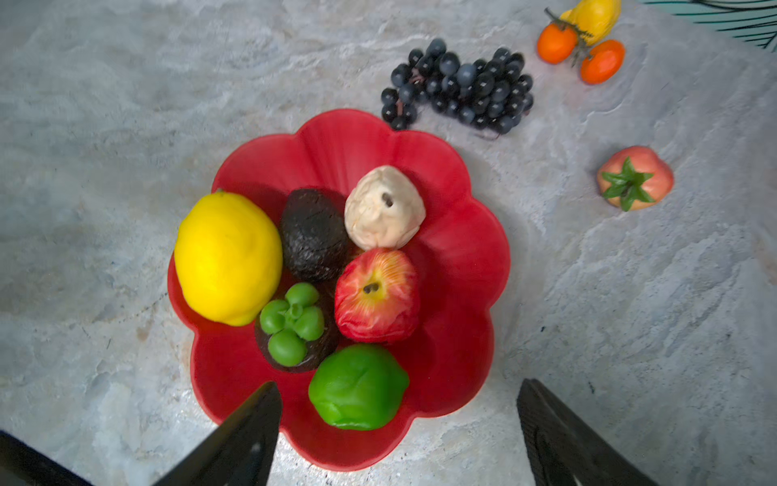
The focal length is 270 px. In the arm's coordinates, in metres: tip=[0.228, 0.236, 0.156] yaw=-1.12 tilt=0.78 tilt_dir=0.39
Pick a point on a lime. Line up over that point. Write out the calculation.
Lime: at (357, 387)
Where the gripper would land: (388, 368)
Offset right in the picture ≈ -0.020 m
Offset up in the picture ≈ -0.010 m
Picture right, in the arm's axes = (cos(yaw), sin(yaw)) = (cos(-1.12), sin(-1.12)) = (0.436, -0.900)
Picture up, in the arm's axes = (-sin(yaw), cos(yaw)) = (0.900, 0.436)
Move = offset right × picture right + offset up × picture up = -0.020 × (0.436, -0.900) + (-0.010) × (0.900, 0.436) = (-0.018, 0.014) m
Target = tip + move = (0.228, 0.236) + (-0.018, 0.014) = (0.210, 0.250) m
Length of the move = √((-0.018)² + 0.014²) = 0.023 m
Lined up before the move (within 0.02 m)? 0.023 ≥ 0.02, so no
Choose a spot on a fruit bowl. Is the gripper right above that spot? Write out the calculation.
Fruit bowl: at (462, 252)
Where the gripper would land: (388, 368)
Offset right in the picture ≈ 0.065 m
Offset up in the picture ≈ 0.086 m
Picture right, in the arm's axes = (cos(yaw), sin(yaw)) = (cos(-1.12), sin(-1.12)) = (0.436, -0.900)
Picture up, in the arm's axes = (-sin(yaw), cos(yaw)) = (0.900, 0.436)
Move = offset right × picture right + offset up × picture up = 0.065 × (0.436, -0.900) + 0.086 × (0.900, 0.436) = (0.106, -0.021) m
Target = tip + move = (0.228, 0.236) + (0.106, -0.021) = (0.334, 0.215) m
Length of the move = √(0.106² + (-0.021)²) = 0.108 m
Lined up (within 0.02 m)? 0.108 ≥ 0.02, so no
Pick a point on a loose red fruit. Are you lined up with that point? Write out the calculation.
Loose red fruit: at (635, 176)
Where the gripper would land: (388, 368)
Offset right in the picture ≈ 0.226 m
Offset up in the picture ≈ 0.153 m
Picture right, in the arm's axes = (cos(yaw), sin(yaw)) = (cos(-1.12), sin(-1.12)) = (0.436, -0.900)
Picture up, in the arm's axes = (-sin(yaw), cos(yaw)) = (0.900, 0.436)
Move = offset right × picture right + offset up × picture up = 0.226 × (0.436, -0.900) + 0.153 × (0.900, 0.436) = (0.236, -0.137) m
Target = tip + move = (0.228, 0.236) + (0.236, -0.137) = (0.464, 0.099) m
Length of the move = √(0.236² + (-0.137)²) = 0.273 m
Lined up (within 0.02 m)? 0.273 ≥ 0.02, so no
